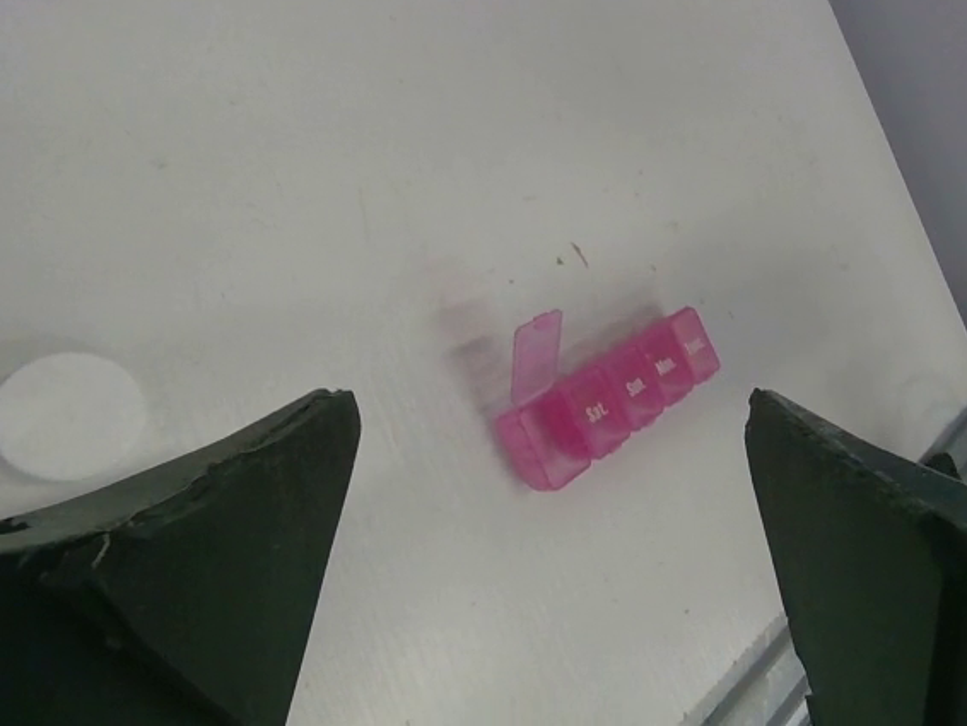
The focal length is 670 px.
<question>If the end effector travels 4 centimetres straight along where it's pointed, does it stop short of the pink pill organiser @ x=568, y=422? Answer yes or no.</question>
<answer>yes</answer>
